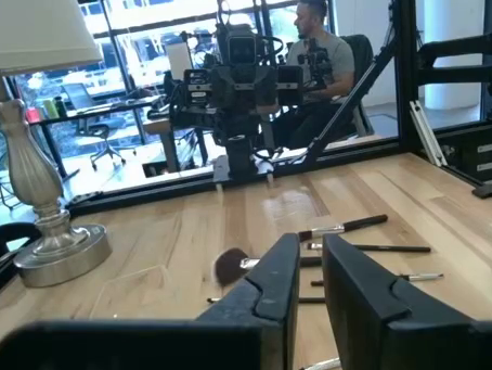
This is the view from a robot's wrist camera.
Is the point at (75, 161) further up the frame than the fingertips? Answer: Yes.
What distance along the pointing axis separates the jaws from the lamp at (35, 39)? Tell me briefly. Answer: 30.8 centimeters.
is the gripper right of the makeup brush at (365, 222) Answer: No
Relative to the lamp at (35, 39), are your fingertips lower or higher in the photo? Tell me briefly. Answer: In the photo, the fingertips appear lower than the lamp at (35, 39).
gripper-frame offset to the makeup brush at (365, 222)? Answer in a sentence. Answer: It's 10.8 centimeters right, 15.4 centimeters down and 34.7 centimeters forward.
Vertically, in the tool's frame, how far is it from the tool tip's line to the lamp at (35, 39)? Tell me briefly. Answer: Looks like 8.0 centimeters up.
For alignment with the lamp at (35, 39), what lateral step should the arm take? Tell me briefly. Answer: Just about 27.4 centimeters left.
